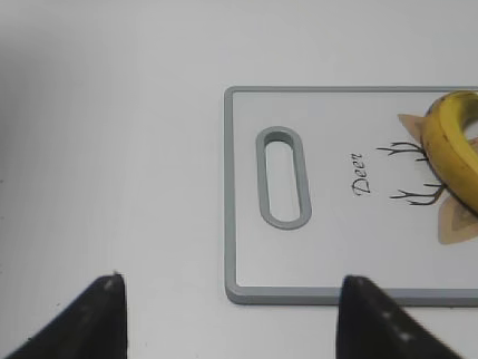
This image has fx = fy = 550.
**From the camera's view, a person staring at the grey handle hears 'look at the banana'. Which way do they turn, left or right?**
right

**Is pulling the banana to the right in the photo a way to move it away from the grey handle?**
yes

